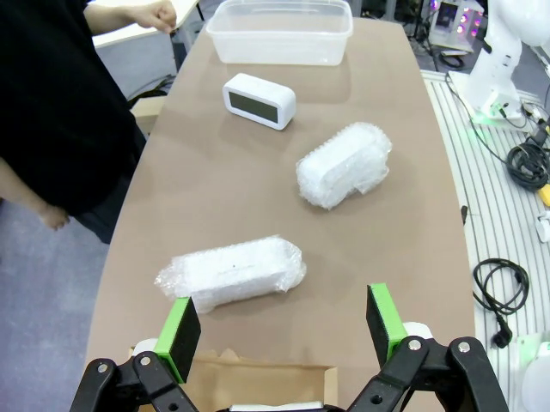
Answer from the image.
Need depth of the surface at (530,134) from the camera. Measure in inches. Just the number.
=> 28.7
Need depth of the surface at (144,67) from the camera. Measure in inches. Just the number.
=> 88.6
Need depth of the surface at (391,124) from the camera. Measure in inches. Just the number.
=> 22.9
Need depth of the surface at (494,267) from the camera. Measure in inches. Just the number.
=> 21.9
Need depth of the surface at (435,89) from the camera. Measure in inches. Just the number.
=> 32.5
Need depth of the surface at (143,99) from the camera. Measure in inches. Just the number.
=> 65.6
